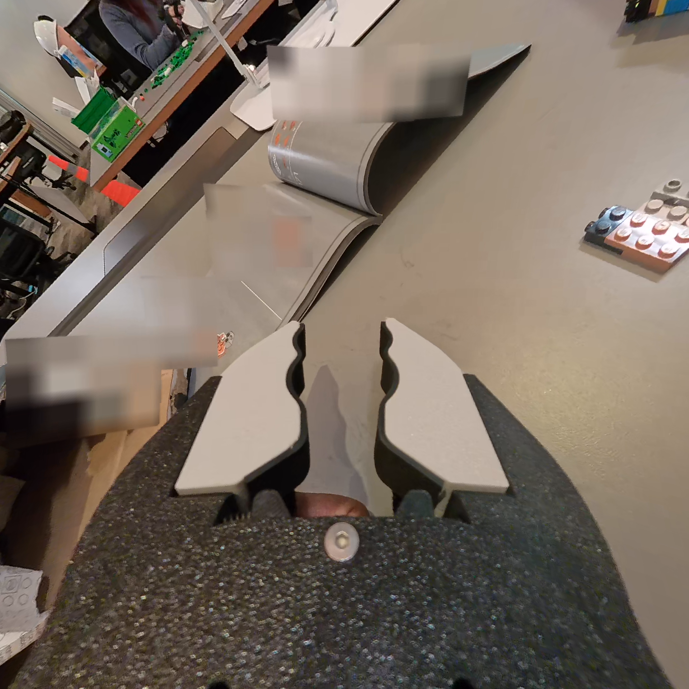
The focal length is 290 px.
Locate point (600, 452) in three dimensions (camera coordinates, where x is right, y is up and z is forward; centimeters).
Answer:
(9.3, -3.9, 10.5)

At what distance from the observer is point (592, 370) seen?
11.6 centimetres

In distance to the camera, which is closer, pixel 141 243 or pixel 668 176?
pixel 668 176

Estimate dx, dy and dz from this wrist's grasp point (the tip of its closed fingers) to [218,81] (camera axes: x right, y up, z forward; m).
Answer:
(-0.594, 1.227, 1.217)

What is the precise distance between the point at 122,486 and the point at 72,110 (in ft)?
6.92

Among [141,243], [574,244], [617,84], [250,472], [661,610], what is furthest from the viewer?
[141,243]

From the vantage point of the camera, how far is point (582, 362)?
0.388ft

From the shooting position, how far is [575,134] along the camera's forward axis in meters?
0.16

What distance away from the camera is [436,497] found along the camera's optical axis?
6.4 cm

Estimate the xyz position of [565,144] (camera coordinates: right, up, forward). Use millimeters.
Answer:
(122, 110, 159)

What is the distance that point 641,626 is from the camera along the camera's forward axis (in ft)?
0.28

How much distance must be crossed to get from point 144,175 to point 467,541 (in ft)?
6.13

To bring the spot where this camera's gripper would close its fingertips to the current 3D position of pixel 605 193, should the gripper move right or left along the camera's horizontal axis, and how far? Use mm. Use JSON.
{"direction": "right", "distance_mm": 126}

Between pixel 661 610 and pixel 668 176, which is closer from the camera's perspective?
pixel 661 610

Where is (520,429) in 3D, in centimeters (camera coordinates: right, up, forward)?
(4.6, -2.2, 7.5)

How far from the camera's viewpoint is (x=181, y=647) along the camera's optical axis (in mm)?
39

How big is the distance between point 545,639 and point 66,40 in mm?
4361

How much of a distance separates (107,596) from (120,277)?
0.43 meters

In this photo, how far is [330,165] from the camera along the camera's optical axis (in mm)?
193

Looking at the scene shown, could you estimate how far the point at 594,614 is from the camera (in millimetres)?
45

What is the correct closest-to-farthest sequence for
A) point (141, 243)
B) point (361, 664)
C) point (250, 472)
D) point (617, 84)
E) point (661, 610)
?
point (361, 664), point (250, 472), point (661, 610), point (617, 84), point (141, 243)

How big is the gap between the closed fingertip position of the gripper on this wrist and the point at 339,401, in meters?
0.04

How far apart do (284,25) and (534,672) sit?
188.8 cm

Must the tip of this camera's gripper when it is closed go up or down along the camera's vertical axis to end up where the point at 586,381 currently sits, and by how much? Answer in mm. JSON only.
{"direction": "down", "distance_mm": 24}

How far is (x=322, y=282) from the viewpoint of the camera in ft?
0.63

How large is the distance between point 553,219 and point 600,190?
0.02 m

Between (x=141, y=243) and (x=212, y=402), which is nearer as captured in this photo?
(x=212, y=402)
